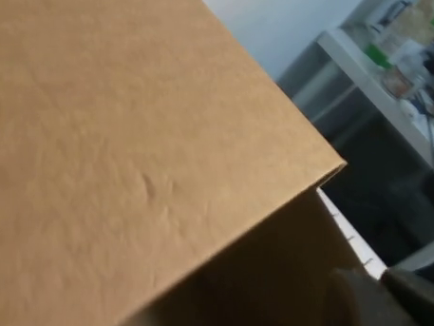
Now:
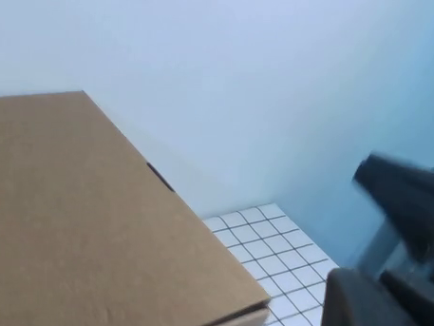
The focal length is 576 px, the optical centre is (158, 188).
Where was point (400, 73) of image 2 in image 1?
out of view
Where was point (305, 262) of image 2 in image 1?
hidden
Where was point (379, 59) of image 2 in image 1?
out of view
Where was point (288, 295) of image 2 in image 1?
hidden
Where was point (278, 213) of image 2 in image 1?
hidden
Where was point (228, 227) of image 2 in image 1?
hidden
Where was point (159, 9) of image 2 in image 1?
out of view
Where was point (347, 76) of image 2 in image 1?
out of view
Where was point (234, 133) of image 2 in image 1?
out of view
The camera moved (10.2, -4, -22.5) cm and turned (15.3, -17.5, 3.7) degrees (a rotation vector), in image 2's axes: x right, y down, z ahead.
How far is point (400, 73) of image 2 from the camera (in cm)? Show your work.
Same point in image 1: out of view, so can't triangulate
Depth by eye ≈ 104.0 cm
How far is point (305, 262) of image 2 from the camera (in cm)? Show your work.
Same point in image 1: hidden, so can't triangulate
Depth by eye ≈ 99.3 cm
